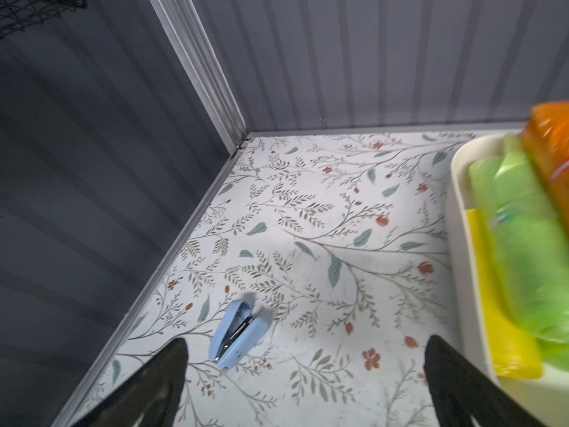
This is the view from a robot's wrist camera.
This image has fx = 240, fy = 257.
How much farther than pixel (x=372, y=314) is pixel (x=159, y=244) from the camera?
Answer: 20.1 centimetres.
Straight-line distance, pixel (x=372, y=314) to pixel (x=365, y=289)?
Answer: 2.5 centimetres.
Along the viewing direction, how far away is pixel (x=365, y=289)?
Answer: 25.4 centimetres.
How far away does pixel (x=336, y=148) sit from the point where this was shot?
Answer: 41.0 centimetres.
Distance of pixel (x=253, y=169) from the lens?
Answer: 44.0 centimetres.
